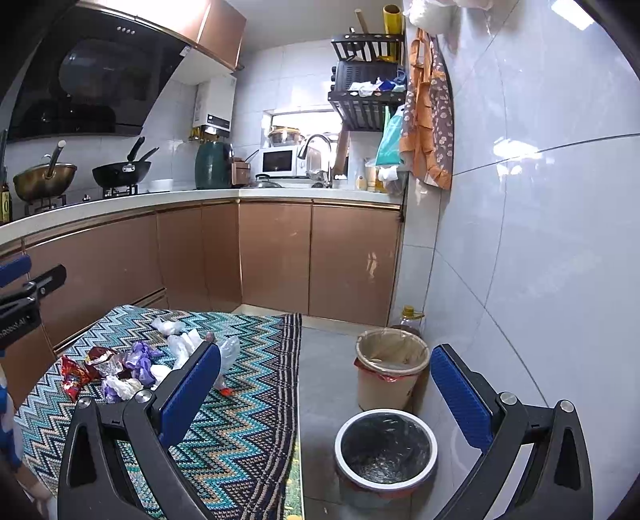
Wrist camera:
(1) Say which is nearer to the lens: the tan bin at (x=390, y=372) or the black-lined bin at (x=385, y=452).
Solution: black-lined bin
(2) Which is closer: pixel (x=375, y=426), pixel (x=294, y=197)?
Solution: pixel (x=375, y=426)
(3) What depth would a depth sensor at the camera report for pixel (x=274, y=308)? (Unit: inches)
Solution: 57.6
(4) Estimate how far from the lens pixel (x=250, y=273) is. (Unit: inches)
Solution: 56.2
(5) In terms of depth, which comes first from the camera: pixel (x=137, y=246) or pixel (x=256, y=289)?
Solution: pixel (x=137, y=246)
(6) How far into the scene is pixel (x=508, y=136), counting from the camera? (Unit: inches)
Solution: 12.3
